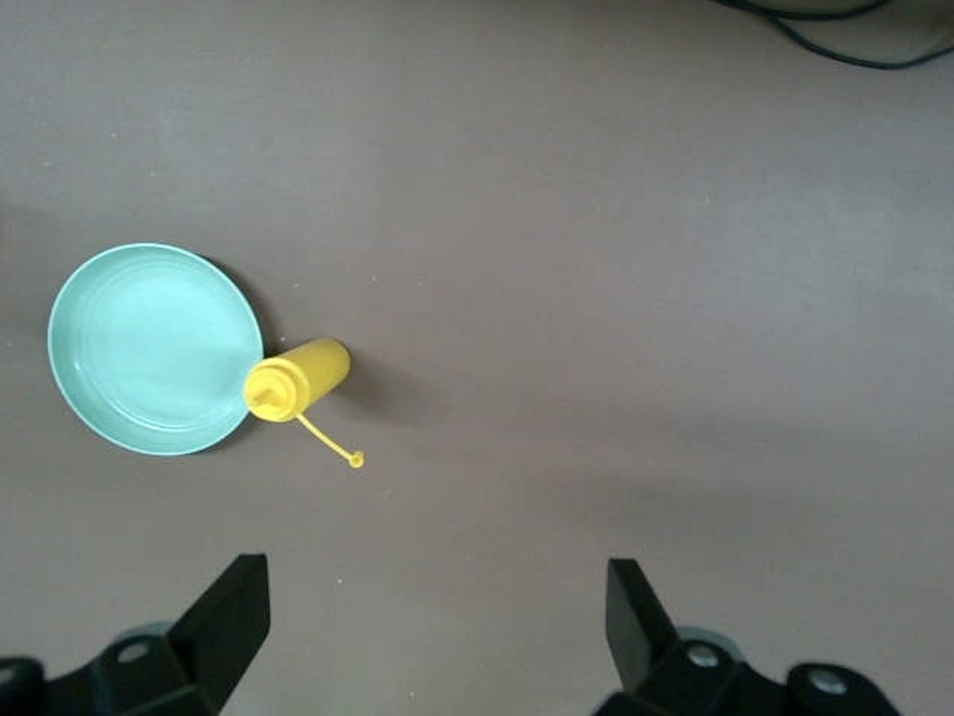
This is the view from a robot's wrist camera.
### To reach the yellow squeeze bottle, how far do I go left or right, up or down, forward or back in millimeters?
119 millimetres left, 18 millimetres up and 257 millimetres forward, relative to the hand.

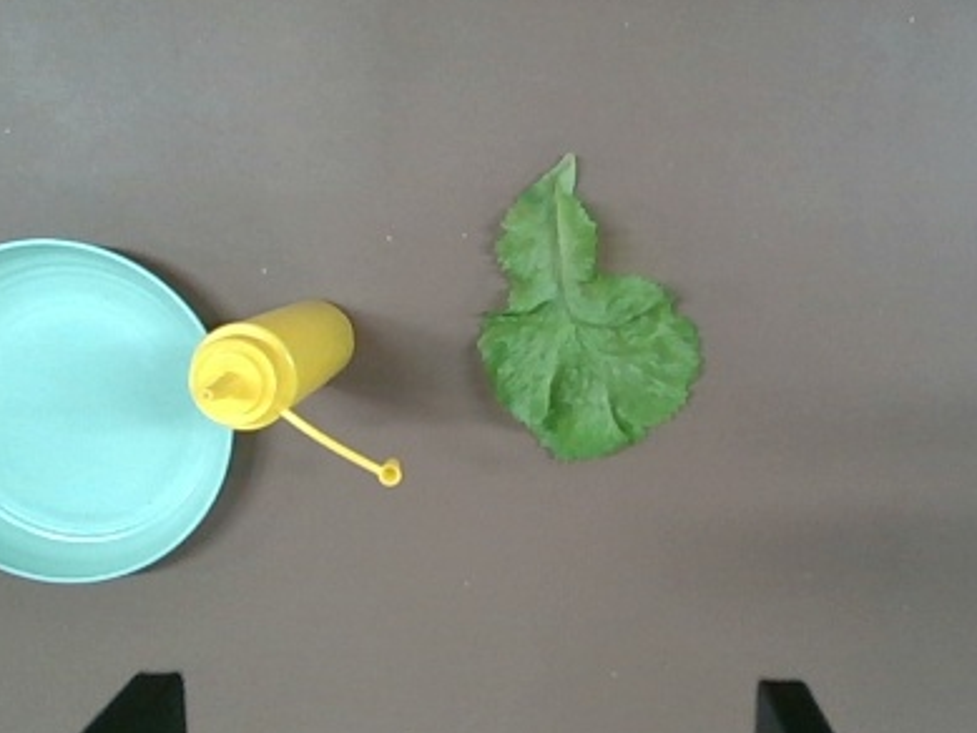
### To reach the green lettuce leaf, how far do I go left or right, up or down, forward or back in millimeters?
40 millimetres right, 15 millimetres up and 395 millimetres forward, relative to the hand.

